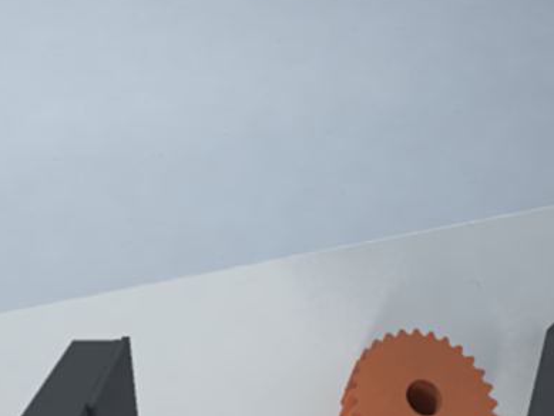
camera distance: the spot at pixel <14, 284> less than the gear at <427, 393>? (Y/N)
N
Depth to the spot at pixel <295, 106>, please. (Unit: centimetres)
118.4 centimeters
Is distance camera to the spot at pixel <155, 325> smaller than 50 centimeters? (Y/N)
Y
